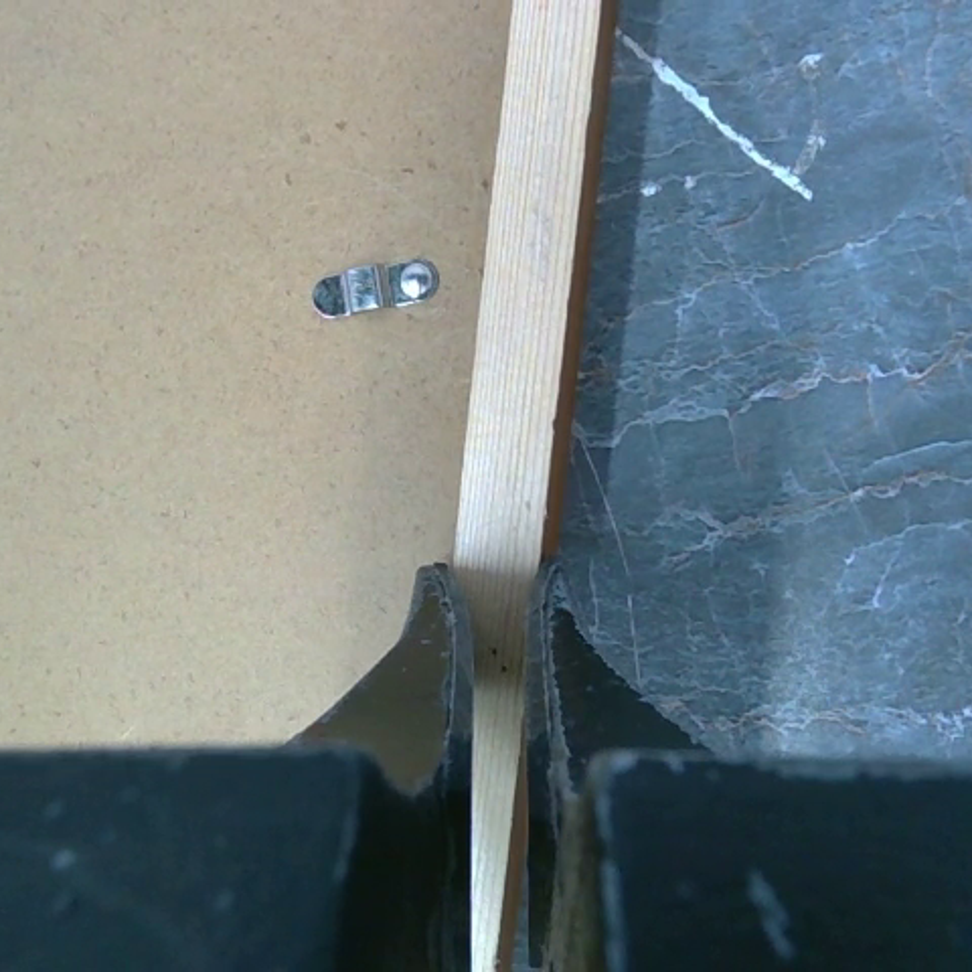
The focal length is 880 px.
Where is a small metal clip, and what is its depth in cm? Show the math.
Position in the image: (371, 288)
Endpoints: (312, 298), (435, 277)
Apparent size = √((435 − 312)² + (298 − 277)²) = 125 px
Real size ≈ 2.3 cm
Distance from the camera = focal length × real size ÷ apparent size = 880 × 2.3 ÷ 125 = 16.2 cm
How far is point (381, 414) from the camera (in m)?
0.159
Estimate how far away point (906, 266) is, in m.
0.150
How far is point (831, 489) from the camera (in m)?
0.153
